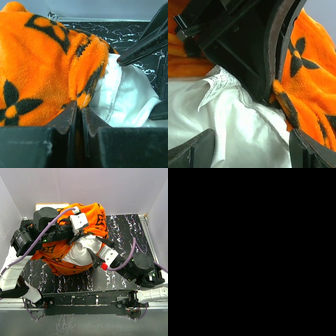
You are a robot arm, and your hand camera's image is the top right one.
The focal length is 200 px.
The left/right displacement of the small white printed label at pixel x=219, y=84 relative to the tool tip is 1.0 inches left.
